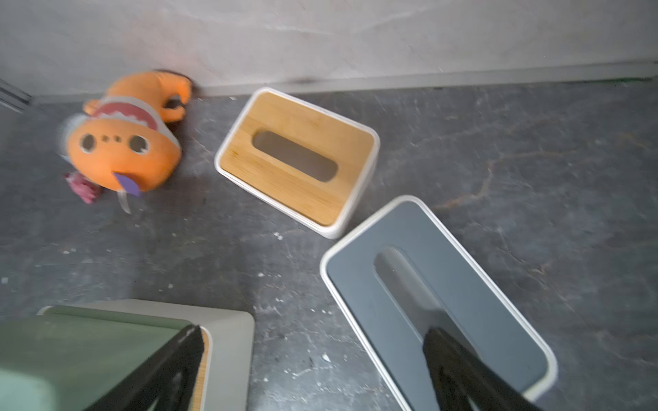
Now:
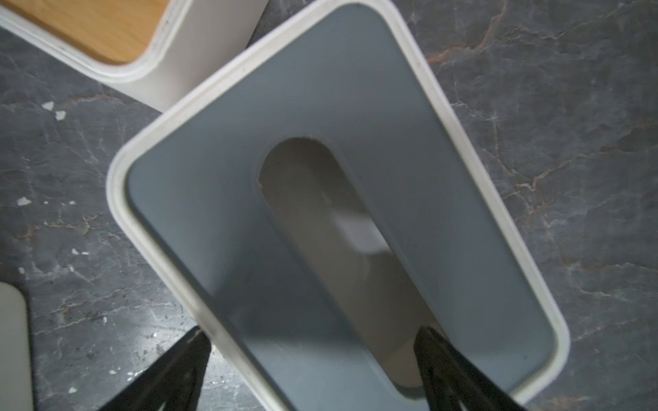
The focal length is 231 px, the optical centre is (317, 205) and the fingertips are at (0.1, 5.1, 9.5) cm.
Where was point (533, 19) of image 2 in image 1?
[511, 178]
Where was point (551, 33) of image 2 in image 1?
[525, 183]
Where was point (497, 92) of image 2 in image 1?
[498, 216]
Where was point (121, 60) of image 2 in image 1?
[327, 224]
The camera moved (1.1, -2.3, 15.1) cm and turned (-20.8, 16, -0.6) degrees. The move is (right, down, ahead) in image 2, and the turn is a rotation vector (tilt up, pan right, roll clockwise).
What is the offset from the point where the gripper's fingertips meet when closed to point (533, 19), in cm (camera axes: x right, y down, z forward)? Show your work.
Match in image 1: (511, 178)
Lens distortion: small
With the camera's turn undone = (511, 178) rotated by (20.8, -16, 0.6) degrees = (434, 100)
Shift in x = 434 − 533 = -99 px
Pixels from centre = 434 − 317 = 117 px
Depth = (focal length × move right − pixels from centre × move ahead) / shift = (231 × 1.1 − 117 × 15.1) / (-99) = (254.1 − 1766.7) / (-99) = -1512.6 / (-99) = 15.3 cm
Right of the camera ≈ 14.4 cm
Down from the camera ≈ -11.5 cm
Offset = (right, down, depth) − fingertips = (14.4, -11.5, 15.3) − (0.1, 5.1, 9.5) = (14.3, -16.6, 5.8) cm
Between the fingers? no
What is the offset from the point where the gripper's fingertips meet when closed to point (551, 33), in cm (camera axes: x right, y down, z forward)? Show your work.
Match in image 1: (525, 183)
Lens distortion: small
With the camera's turn undone = (525, 183) rotated by (20.8, -16, 0.6) degrees = (443, 106)
Shift in x = 443 − 551 = -108 px
Pixels from centre = 443 − 317 = 126 px
Depth = (focal length × move right − pixels from centre × move ahead) / shift = (231 × 1.1 − 126 × 15.1) / (-108) = (254.1 − 1902.6) / (-108) = -1648.5 / (-108) = 15.3 cm
Right of the camera ≈ 15.6 cm
Down from the camera ≈ -10.7 cm
Offset = (right, down, depth) − fingertips = (15.6, -10.7, 15.3) − (0.1, 5.1, 9.5) = (15.5, -15.8, 5.8) cm
Between the fingers? no
